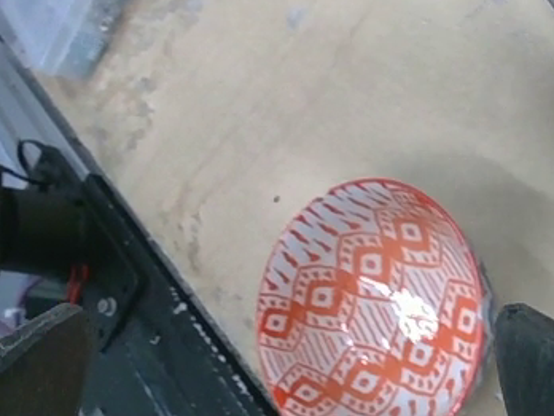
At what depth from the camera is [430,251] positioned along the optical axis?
0.314 m

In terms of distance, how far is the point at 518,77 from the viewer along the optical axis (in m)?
0.316

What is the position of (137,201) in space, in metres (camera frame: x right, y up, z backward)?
(-0.102, 0.004, -0.515)

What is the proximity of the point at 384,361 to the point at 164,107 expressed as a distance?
271mm

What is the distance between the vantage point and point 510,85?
31.8cm

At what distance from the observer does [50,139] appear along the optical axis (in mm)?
621

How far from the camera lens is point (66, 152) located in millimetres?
599

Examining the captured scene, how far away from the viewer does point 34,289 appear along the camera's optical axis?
1.908 ft

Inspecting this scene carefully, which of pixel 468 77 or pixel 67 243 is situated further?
pixel 67 243

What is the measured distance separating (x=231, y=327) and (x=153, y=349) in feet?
0.241

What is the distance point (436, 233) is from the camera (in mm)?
302

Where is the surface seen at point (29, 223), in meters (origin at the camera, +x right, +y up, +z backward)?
(-0.176, -0.012, -0.496)

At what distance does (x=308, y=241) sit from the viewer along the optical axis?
0.327m

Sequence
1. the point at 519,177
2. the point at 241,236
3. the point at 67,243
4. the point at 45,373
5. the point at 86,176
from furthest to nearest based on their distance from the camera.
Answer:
the point at 86,176
the point at 67,243
the point at 241,236
the point at 519,177
the point at 45,373

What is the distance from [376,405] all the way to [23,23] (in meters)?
0.468

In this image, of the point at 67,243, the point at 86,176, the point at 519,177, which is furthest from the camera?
the point at 86,176

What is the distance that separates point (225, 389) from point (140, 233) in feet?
0.473

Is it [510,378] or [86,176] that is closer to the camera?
[510,378]

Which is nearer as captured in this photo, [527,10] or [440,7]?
[527,10]

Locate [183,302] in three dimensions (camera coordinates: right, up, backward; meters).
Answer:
(-0.061, -0.062, -0.453)

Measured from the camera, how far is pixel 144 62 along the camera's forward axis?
0.539 metres

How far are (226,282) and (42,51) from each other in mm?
274

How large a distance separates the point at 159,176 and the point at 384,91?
19.7 cm
